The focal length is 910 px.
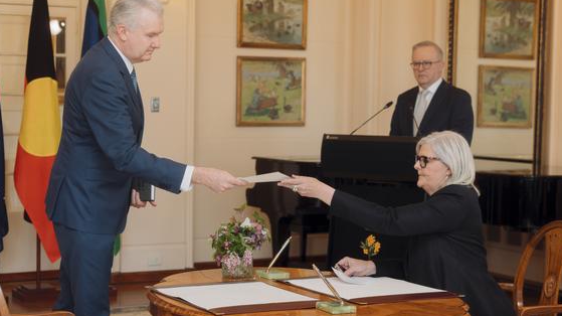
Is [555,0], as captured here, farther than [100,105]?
Yes

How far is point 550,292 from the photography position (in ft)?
11.1

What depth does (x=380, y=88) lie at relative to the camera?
8023mm

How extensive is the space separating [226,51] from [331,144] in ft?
10.1

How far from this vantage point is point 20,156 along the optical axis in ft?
20.4

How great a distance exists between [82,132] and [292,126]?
4.99 meters

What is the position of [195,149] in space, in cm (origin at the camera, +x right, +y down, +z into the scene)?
(-73, -7, 778)

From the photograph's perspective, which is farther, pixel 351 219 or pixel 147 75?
pixel 147 75

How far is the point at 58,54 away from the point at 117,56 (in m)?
4.08

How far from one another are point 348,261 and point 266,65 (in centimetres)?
482

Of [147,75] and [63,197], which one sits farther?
[147,75]

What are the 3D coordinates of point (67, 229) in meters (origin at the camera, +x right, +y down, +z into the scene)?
(-0.76, 0.26, 3.25)

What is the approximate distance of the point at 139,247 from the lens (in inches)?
288

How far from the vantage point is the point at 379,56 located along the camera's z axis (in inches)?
316

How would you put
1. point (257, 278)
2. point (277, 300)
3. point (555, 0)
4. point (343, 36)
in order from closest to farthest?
point (277, 300)
point (257, 278)
point (555, 0)
point (343, 36)

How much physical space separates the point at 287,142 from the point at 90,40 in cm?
231

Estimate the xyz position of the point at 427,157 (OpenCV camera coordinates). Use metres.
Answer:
(0.53, 0.00, 3.33)

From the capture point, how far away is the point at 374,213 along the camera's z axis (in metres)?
3.22

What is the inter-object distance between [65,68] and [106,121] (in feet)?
13.9

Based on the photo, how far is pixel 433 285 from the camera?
320 centimetres

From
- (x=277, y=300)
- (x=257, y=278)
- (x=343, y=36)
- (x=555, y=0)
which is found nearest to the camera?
(x=277, y=300)

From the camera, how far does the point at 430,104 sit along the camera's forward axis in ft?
18.9

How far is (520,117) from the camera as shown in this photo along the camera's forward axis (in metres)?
6.99
